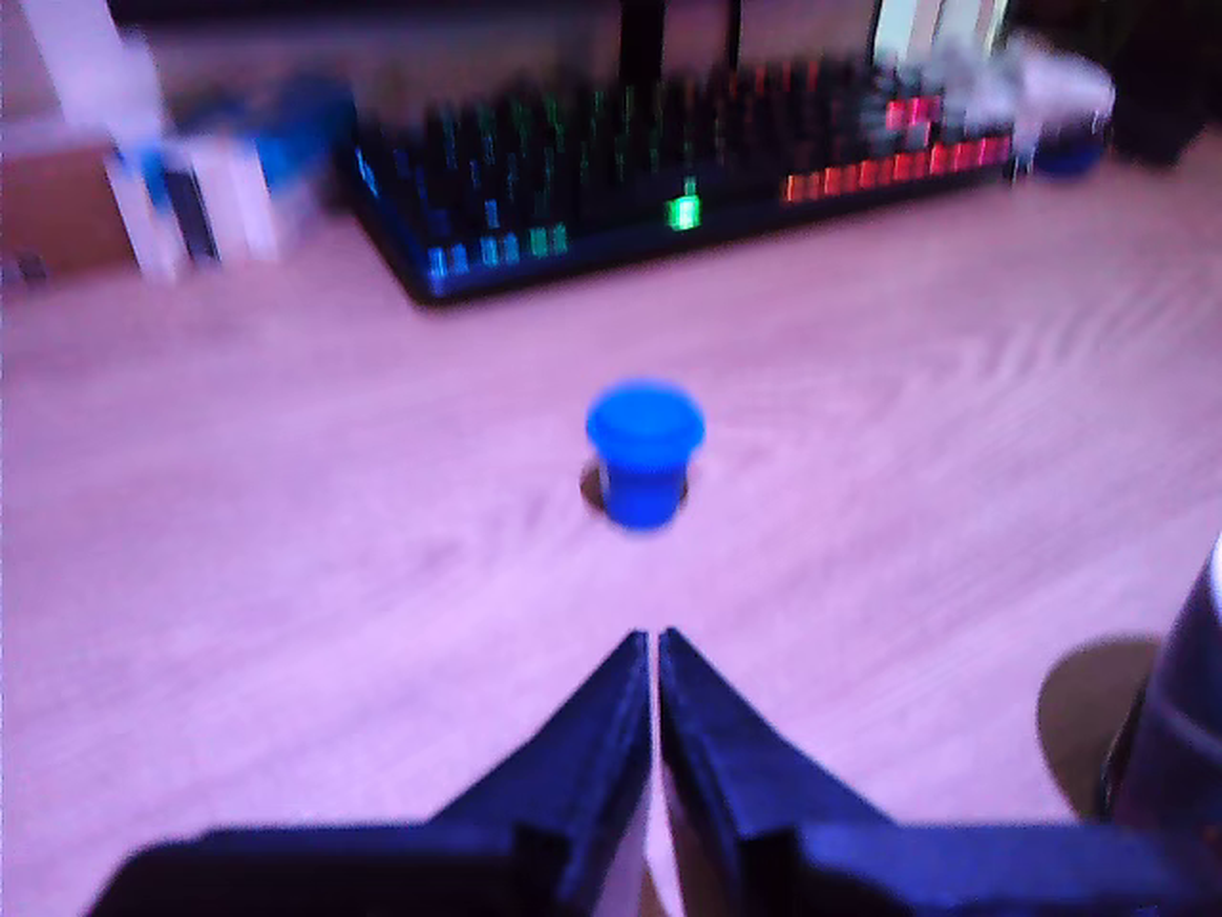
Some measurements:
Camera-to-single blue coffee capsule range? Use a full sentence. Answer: The distance between the lens and the single blue coffee capsule is 25.2 centimetres.
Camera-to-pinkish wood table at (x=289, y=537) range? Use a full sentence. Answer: The distance between the lens and the pinkish wood table is 27.6 centimetres.
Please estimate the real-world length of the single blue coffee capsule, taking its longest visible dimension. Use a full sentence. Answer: In the real world, the longest dimension of the single blue coffee capsule is about 4.8 centimetres.
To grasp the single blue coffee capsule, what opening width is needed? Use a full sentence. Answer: In reality, the single blue coffee capsule is 2.8 centimetres wide.
